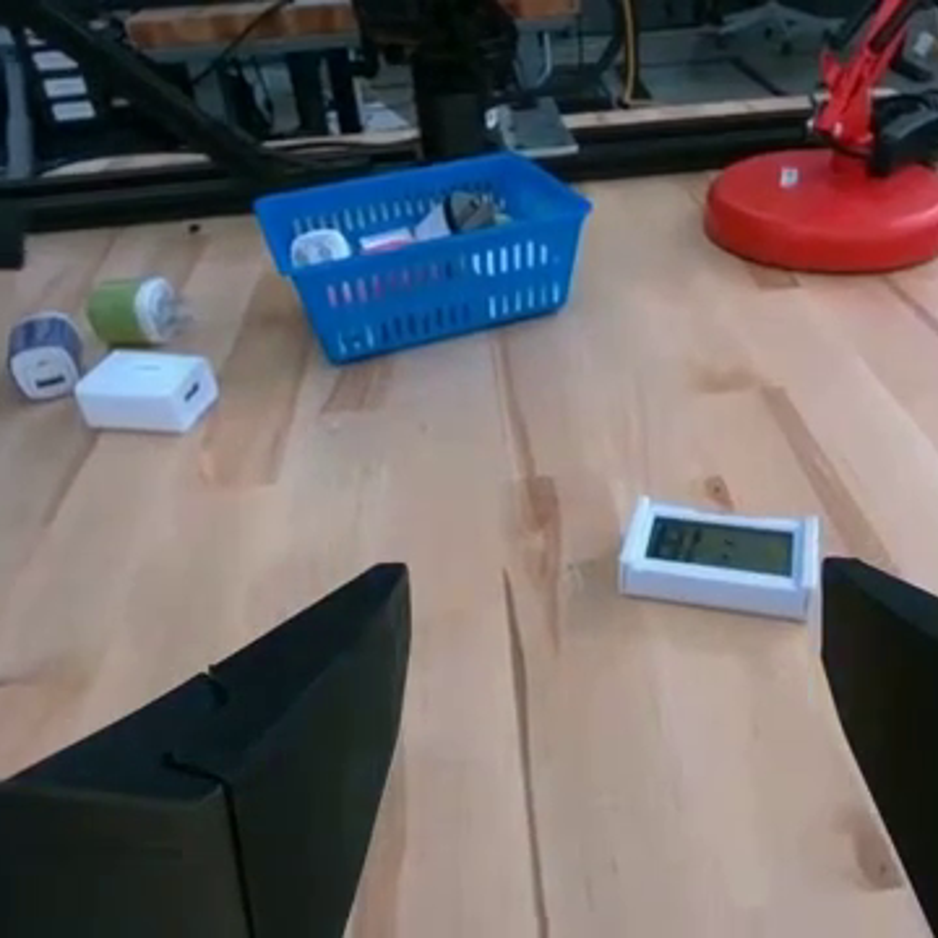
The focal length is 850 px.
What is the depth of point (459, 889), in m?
0.207
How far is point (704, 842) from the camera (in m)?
0.213
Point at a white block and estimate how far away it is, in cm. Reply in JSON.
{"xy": [149, 392], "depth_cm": 36.7}
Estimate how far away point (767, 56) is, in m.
4.313
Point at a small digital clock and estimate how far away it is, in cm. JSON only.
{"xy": [728, 561], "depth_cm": 27.5}
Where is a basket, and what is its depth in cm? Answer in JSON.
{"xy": [457, 285], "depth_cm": 41.0}
